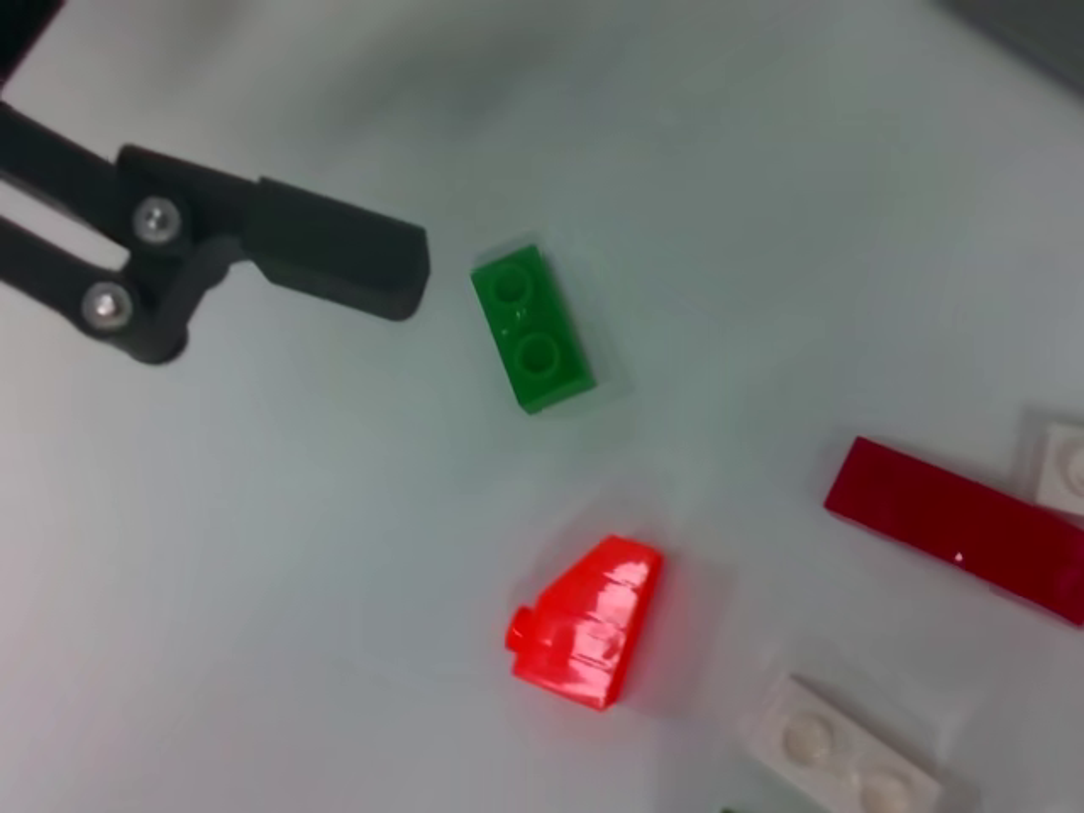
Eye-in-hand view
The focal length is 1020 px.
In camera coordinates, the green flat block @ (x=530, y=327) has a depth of 21.0 centimeters.
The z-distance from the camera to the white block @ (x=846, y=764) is 18.5 centimeters.
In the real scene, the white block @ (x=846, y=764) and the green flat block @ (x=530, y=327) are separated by 10.2 centimeters, point to point.
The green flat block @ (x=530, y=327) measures 1.6 centimeters across.
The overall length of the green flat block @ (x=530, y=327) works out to 3.3 centimeters.
